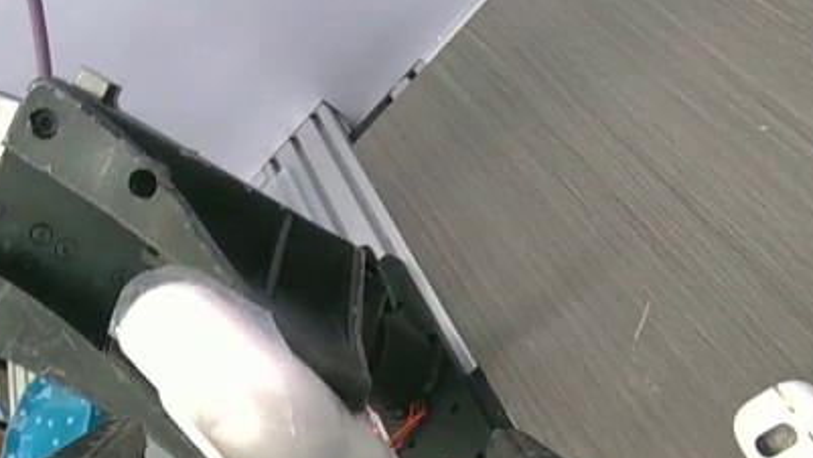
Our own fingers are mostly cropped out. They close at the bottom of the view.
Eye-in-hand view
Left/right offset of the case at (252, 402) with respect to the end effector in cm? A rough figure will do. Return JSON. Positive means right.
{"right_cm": -1}
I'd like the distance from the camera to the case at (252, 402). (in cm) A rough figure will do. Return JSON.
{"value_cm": 14}
